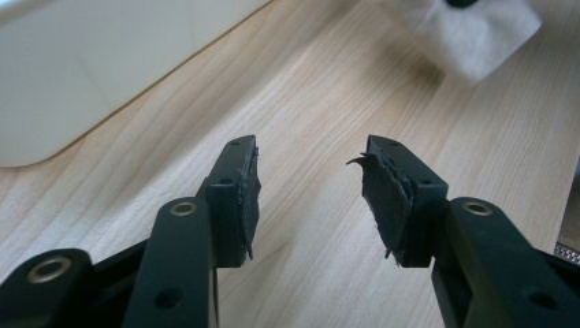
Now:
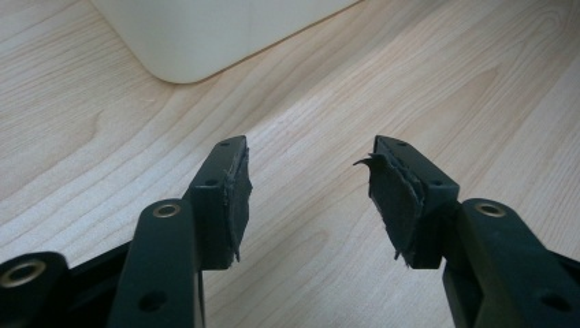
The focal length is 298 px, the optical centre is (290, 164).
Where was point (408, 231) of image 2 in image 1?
on the gripper
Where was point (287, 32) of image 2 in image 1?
[165, 71]
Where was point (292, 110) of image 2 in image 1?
[177, 174]
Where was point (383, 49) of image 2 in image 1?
[287, 74]
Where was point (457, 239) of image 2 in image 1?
on the gripper
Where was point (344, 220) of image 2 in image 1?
[245, 309]
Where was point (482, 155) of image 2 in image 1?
hidden
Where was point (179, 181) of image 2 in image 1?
hidden
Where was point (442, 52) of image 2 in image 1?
[356, 67]
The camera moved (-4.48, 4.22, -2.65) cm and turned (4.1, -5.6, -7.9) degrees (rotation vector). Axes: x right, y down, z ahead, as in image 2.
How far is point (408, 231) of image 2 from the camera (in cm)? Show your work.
Same point in image 1: it moves with the camera, so can't triangulate
Estimated depth ≈ 8.2 cm
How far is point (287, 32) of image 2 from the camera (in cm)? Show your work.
Same point in image 1: (165, 71)
Lens distortion: small
With the camera's turn undone = (165, 71) rotated by (-4.1, 5.6, 7.9) degrees = (212, 83)
Parallax in x = 212 - 287 = -75 px
Pixels from centre = 212 - 290 = -78 px
Depth = (focal length × move right - pixels from centre × move ahead) / parallax = (298 × (-4.48) - (-78) × (-2.65)) / (-75) = (-1335.04 - 206.7) / (-75) = -1541.74 / (-75) = 20.6 cm
